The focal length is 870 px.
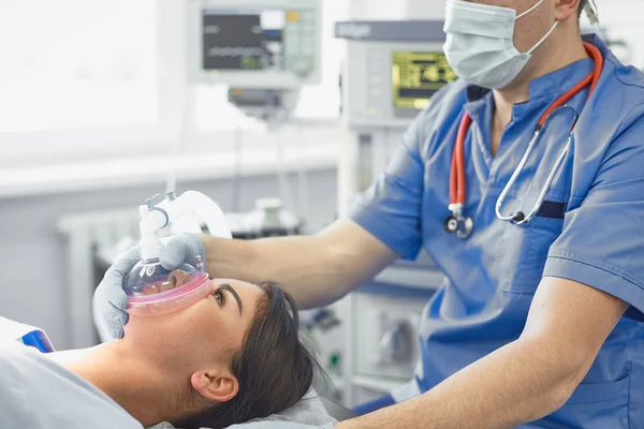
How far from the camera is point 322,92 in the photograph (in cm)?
394

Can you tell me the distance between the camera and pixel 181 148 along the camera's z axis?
3.51 m

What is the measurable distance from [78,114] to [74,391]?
2.26 metres

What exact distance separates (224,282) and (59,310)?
1.71 meters

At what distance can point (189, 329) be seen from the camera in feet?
4.74

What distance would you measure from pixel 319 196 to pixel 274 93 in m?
1.04

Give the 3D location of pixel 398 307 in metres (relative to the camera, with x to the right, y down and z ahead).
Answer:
(0.21, 0.25, 2.39)

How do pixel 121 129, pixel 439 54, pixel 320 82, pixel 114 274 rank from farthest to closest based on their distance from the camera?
1. pixel 121 129
2. pixel 320 82
3. pixel 439 54
4. pixel 114 274

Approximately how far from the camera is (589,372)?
5.22 feet

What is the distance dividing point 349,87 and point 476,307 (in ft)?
2.69

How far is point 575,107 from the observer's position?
5.45 ft

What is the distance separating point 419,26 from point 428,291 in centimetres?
70

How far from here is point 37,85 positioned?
3199mm

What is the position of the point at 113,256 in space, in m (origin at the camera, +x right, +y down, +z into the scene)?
(-0.67, 0.14, 2.78)

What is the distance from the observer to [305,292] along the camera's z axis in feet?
6.20

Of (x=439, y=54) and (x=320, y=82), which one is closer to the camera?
(x=439, y=54)

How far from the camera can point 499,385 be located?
1.36 m

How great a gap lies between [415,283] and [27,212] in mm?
1423

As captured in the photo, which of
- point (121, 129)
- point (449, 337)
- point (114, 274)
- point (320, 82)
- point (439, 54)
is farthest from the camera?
point (121, 129)

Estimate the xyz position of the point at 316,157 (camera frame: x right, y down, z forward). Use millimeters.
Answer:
(-25, -241, 3646)

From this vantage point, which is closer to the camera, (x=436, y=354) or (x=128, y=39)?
(x=436, y=354)

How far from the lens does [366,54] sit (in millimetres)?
2305
